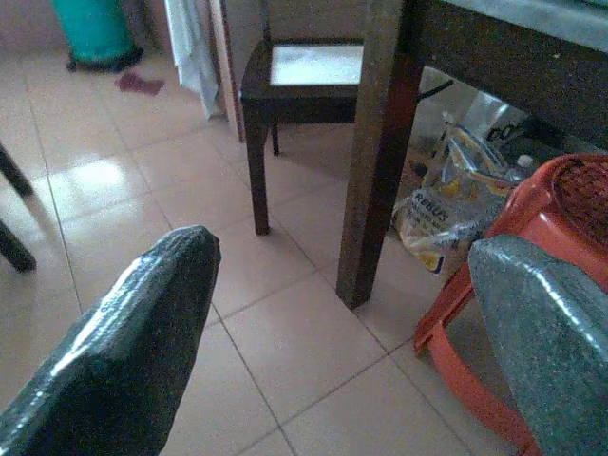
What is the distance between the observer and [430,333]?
2.521 ft

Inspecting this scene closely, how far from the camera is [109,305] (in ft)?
0.216

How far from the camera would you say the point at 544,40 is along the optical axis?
31.3cm

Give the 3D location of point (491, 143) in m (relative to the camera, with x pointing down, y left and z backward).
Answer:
(-0.183, -0.427, -0.879)

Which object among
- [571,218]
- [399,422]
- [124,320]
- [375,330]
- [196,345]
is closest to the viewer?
[124,320]

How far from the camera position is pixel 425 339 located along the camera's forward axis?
2.596 feet

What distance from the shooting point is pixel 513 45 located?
339 millimetres

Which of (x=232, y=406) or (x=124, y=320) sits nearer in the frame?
(x=124, y=320)

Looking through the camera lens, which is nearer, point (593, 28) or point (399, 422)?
point (593, 28)

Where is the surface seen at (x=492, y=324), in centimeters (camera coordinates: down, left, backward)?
(2.4, -4.5, -9.2)

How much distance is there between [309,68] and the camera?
2.985ft

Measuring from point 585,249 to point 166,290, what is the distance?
0.516m

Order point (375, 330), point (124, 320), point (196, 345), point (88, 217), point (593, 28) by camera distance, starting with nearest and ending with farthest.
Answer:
point (124, 320) < point (196, 345) < point (593, 28) < point (375, 330) < point (88, 217)

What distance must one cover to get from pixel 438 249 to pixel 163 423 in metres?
0.952

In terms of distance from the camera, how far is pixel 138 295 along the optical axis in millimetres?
68

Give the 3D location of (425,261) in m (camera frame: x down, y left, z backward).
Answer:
(0.098, -0.309, -0.992)

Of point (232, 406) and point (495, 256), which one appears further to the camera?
point (232, 406)

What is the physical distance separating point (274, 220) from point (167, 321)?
3.417ft

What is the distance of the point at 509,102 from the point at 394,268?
2.137 feet

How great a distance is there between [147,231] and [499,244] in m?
1.109

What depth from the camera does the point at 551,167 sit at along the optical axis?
1.773 feet

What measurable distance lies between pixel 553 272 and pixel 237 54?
4.171 feet

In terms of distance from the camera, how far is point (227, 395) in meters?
0.778
